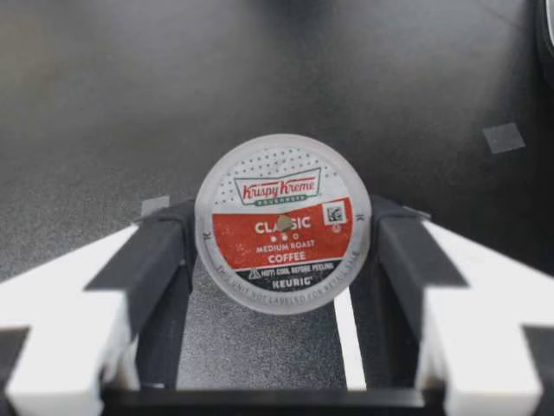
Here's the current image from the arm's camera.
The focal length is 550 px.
| the point at 533,282 distance from viewpoint | 7.3 cm |
| depth at the point at 309,135 | 35.1 cm |
| depth of the point at 424,200 | 30.7 cm |
| more distant: the point at 110,263 or the point at 393,152 | the point at 393,152 |
